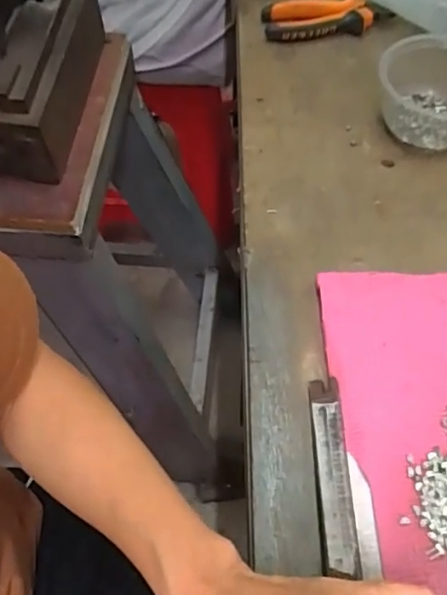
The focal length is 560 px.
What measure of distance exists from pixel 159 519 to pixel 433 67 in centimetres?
48.1

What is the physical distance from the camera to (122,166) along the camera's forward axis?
2.820 ft

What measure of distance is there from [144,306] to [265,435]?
906mm

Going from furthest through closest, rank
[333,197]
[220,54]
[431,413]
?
[220,54]
[333,197]
[431,413]

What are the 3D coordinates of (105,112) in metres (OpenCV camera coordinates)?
(-0.138, -0.216, 0.662)

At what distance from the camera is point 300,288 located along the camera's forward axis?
0.46m

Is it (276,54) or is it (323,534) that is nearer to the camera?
(323,534)

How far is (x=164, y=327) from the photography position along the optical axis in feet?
4.19

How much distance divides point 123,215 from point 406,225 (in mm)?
880

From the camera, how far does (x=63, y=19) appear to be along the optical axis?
58.9 cm

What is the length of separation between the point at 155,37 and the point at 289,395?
0.69 m

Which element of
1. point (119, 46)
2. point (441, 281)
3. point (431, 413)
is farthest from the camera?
point (119, 46)

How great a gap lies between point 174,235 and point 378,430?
687mm

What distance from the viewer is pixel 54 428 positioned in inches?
14.03

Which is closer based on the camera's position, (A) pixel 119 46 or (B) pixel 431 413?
(B) pixel 431 413

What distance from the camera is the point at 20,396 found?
36.4 cm

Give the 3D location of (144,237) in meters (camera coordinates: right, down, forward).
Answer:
(-0.189, -0.145, 1.353)

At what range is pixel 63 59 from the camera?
600 millimetres

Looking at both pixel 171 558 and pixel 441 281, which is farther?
pixel 441 281

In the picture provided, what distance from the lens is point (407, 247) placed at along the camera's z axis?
0.48 metres

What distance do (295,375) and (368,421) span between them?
0.209ft

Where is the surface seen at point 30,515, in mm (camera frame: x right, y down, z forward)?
(-166, 188, 485)

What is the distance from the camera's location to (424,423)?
1.280 ft
